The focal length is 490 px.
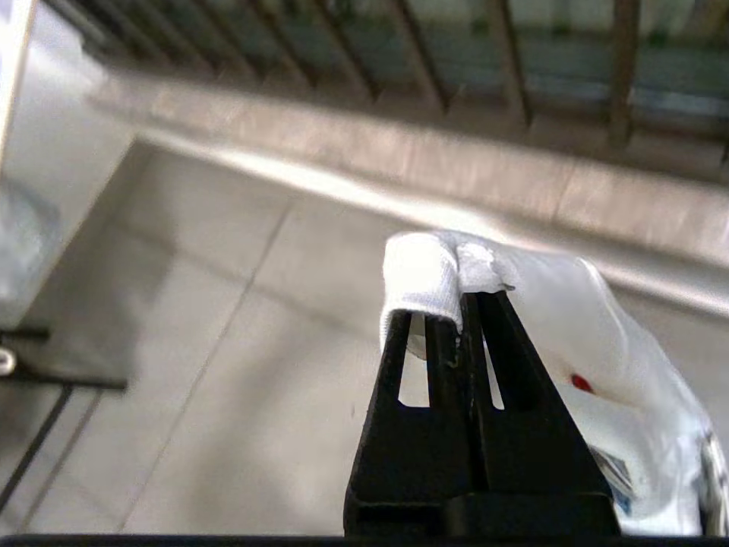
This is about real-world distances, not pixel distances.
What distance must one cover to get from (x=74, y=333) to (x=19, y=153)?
476mm

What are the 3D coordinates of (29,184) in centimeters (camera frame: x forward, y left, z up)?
(132.6, 84.6, 22.6)

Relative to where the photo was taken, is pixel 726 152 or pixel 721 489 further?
pixel 726 152

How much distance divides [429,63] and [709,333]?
60.5 centimetres

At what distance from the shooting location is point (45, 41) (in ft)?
3.822

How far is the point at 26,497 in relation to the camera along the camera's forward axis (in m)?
1.303

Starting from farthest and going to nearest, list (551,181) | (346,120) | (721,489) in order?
(346,120), (551,181), (721,489)

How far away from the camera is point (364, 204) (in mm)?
1063

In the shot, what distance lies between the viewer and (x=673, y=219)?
1.894 feet

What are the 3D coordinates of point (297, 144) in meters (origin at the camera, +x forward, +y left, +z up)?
(0.902, 0.118, 0.231)

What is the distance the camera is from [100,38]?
1175 millimetres

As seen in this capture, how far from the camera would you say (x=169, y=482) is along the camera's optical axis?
3.672 feet

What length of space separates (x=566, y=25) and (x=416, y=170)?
31.8 centimetres

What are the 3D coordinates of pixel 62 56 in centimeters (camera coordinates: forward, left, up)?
(120.4, 69.5, 50.2)

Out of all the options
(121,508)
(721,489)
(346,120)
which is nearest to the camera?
(721,489)

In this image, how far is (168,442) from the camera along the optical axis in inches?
45.53

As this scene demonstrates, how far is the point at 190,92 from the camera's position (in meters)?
1.084

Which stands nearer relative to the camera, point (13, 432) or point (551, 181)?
point (551, 181)

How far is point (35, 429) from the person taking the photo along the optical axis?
1.368 meters

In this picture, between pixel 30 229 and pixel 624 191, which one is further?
pixel 30 229

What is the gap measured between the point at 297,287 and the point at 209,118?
395mm

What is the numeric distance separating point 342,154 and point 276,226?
0.412 m

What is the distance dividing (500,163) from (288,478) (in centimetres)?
72.4
